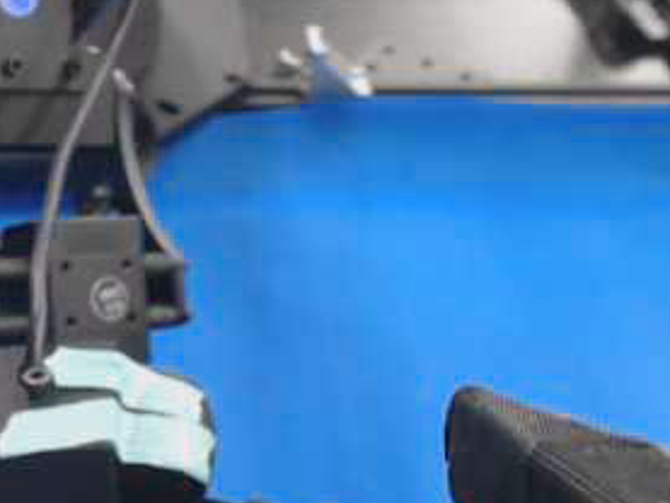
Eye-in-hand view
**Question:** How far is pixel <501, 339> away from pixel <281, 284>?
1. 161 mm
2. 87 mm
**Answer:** 2.

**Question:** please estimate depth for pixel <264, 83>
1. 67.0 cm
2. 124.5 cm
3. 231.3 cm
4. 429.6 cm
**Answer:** 1.

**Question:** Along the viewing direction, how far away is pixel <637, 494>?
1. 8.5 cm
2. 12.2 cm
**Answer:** 2.

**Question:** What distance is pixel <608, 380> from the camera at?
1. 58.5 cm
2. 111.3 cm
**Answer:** 1.

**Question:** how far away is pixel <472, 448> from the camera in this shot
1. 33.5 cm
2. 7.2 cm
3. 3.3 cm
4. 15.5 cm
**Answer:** 4.

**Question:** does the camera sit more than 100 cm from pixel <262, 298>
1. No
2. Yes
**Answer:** 1.

